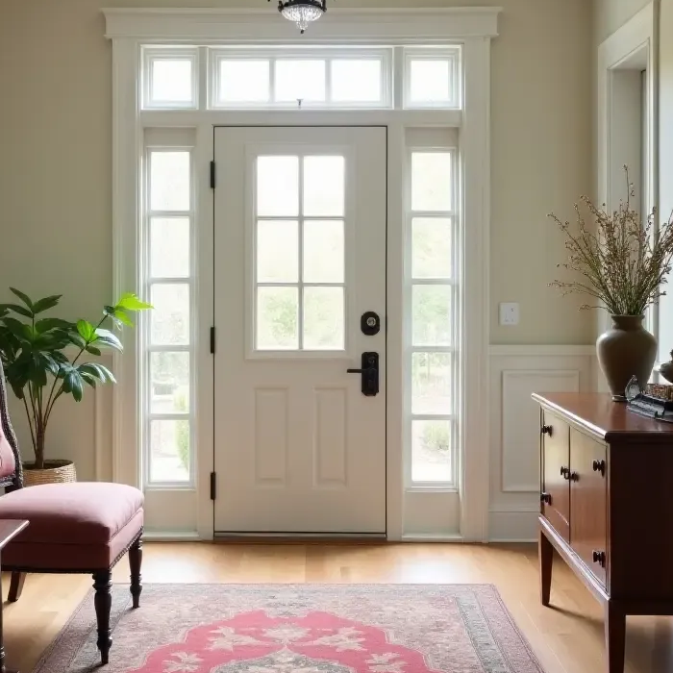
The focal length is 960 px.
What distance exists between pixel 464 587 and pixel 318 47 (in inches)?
108

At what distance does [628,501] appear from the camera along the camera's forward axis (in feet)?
9.62

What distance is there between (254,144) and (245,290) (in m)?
0.75

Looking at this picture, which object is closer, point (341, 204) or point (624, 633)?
point (624, 633)

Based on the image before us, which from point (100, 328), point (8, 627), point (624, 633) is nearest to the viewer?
point (624, 633)

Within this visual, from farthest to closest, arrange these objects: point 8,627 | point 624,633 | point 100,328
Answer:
point 100,328 > point 8,627 > point 624,633

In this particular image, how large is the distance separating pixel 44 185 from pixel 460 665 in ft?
10.1

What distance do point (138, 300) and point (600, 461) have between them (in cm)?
246

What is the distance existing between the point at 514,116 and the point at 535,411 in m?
1.50

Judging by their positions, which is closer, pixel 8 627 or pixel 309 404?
pixel 8 627

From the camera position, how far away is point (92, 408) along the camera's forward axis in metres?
4.88

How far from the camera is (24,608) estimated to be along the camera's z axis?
383 cm

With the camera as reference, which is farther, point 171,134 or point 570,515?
point 171,134

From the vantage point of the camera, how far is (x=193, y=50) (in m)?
4.91

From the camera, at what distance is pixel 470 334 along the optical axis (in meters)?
4.92

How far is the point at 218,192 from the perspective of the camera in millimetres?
4883

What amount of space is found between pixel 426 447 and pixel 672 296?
5.19ft

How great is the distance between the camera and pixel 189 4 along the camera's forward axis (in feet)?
15.9

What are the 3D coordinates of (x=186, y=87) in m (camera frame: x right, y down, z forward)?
(-0.78, -1.29, 4.94)

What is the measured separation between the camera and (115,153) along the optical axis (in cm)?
482

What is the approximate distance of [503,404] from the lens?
16.3ft

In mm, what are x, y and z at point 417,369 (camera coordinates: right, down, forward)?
(419, 171, 5015)

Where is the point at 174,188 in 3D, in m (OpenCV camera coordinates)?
(-0.84, -0.76, 4.93)
